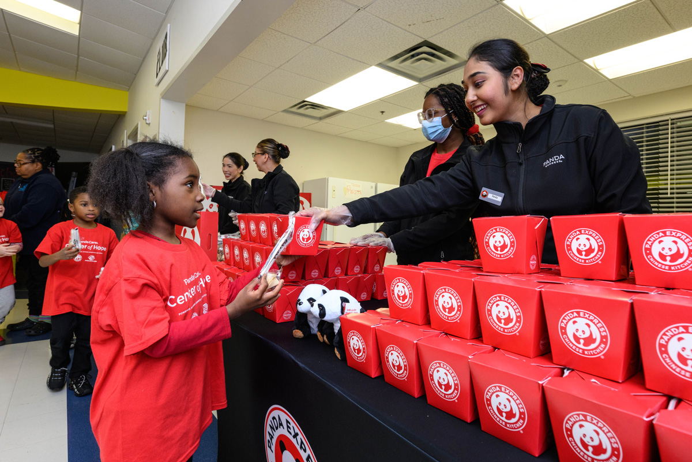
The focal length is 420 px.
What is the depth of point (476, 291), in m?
0.69
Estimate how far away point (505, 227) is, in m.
0.74
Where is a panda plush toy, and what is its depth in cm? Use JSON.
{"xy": [333, 315], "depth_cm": 90.8}
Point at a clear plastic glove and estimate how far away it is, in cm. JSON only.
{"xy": [327, 216], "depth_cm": 101.5}
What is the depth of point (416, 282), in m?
0.77
